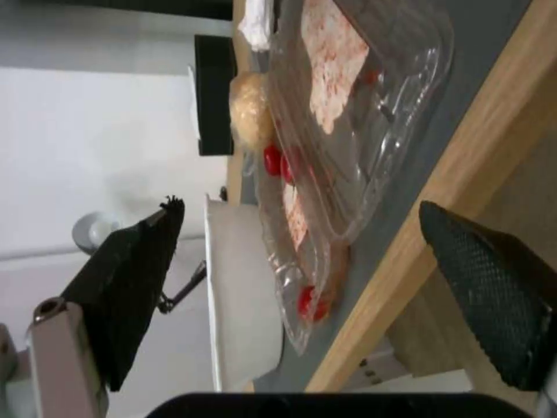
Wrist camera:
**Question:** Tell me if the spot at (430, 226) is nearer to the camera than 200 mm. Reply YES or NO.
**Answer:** YES.

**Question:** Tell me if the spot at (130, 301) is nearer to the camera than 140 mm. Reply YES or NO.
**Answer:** YES.

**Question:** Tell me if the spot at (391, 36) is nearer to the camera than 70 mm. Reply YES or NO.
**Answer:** NO.

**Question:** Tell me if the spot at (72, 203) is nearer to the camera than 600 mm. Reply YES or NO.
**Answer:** NO.

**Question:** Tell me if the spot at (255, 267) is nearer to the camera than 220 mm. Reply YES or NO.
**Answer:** NO.

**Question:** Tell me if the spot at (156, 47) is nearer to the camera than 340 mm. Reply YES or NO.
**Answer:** NO.

